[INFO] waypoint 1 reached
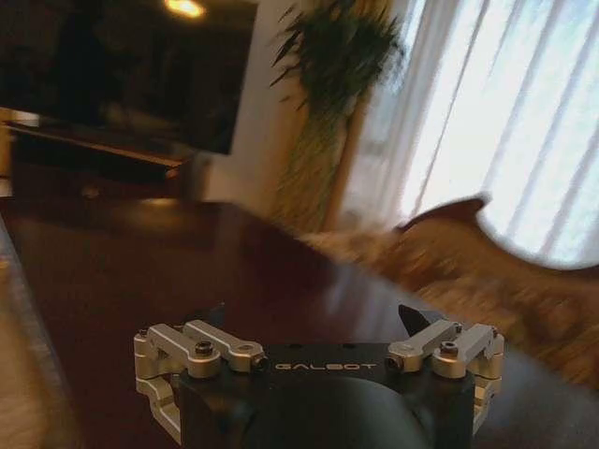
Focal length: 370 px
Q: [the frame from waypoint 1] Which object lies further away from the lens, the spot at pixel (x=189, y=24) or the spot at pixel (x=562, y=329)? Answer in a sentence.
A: Of the two, the spot at pixel (x=189, y=24) and the spot at pixel (x=562, y=329), the farther is the spot at pixel (x=189, y=24).
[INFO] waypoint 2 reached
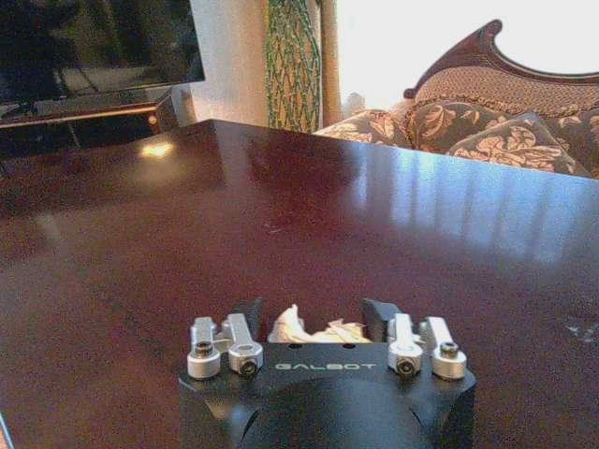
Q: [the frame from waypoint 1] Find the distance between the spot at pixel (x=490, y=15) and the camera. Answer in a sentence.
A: The camera depth at the spot at pixel (x=490, y=15) is 203 cm.
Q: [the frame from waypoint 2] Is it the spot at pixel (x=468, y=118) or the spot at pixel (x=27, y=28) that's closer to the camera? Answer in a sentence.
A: The spot at pixel (x=468, y=118) and the spot at pixel (x=27, y=28) differ in depth, and the closer of them is the spot at pixel (x=468, y=118).
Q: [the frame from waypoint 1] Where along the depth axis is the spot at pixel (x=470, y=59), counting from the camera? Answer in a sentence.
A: The camera is separated from the spot at pixel (x=470, y=59) by 212 cm.
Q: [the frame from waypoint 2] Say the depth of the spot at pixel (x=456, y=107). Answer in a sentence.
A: From where the picture was taken, the spot at pixel (x=456, y=107) is about 130 cm away.
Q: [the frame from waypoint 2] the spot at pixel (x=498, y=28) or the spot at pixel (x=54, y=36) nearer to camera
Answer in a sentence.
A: From the camera's viewpoint, the closer of the spot at pixel (x=498, y=28) and the spot at pixel (x=54, y=36) is the spot at pixel (x=498, y=28).
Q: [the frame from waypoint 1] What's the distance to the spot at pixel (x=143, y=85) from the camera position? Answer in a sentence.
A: The spot at pixel (x=143, y=85) is at a depth of 214 cm.
